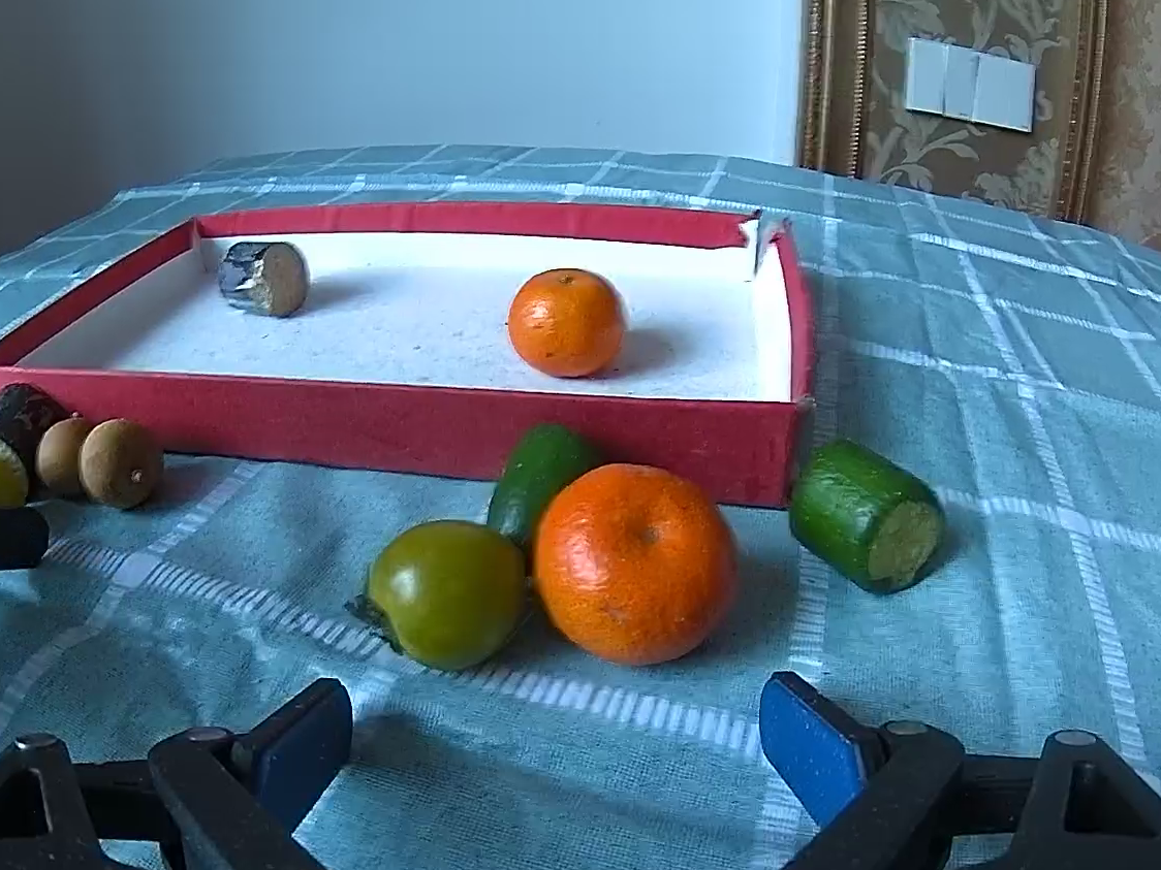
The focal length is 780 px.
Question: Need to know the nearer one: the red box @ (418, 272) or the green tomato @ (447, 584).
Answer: green tomato

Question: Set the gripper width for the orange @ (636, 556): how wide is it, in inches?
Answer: 1.7

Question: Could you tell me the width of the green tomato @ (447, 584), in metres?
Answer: 0.032

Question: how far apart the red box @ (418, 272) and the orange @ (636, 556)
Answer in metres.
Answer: 0.257

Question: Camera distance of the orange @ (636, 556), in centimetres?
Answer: 15.5

